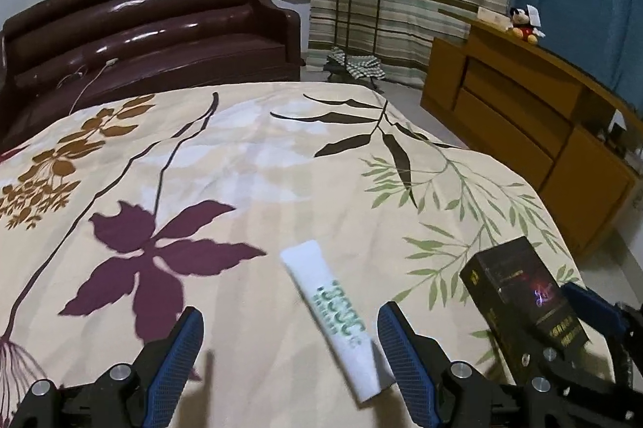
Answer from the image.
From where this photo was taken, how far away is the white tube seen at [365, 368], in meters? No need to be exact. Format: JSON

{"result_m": 0.12}

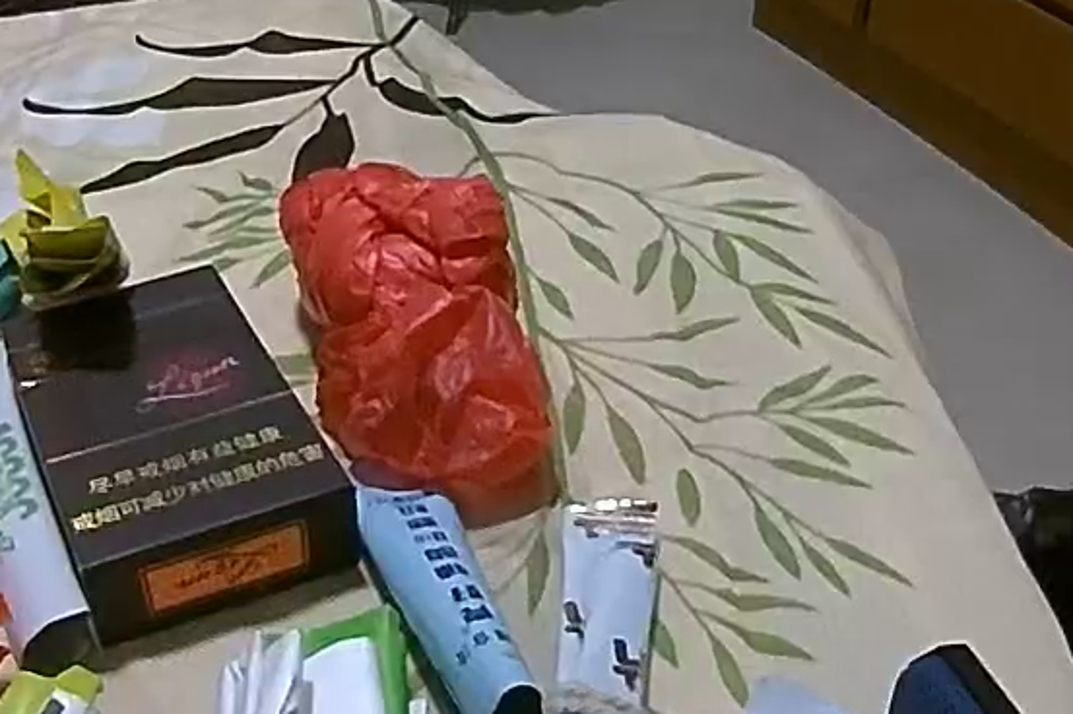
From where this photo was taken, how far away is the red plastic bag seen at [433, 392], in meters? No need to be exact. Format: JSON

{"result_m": 0.24}

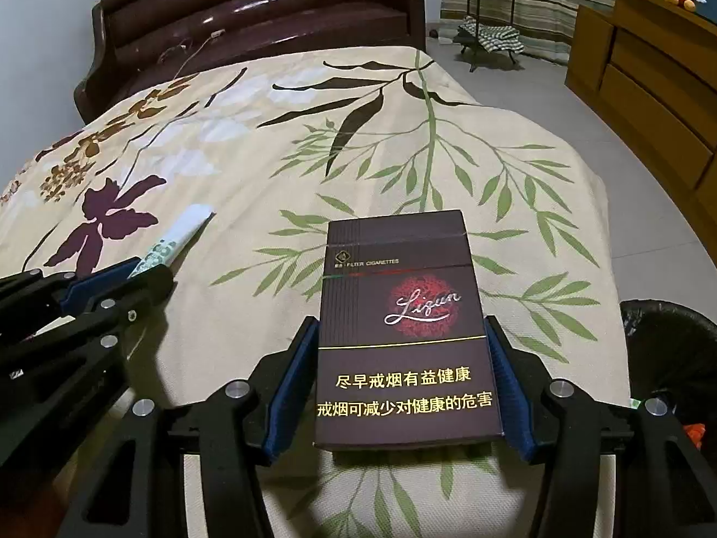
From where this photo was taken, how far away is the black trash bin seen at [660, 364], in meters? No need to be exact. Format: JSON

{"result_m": 0.25}

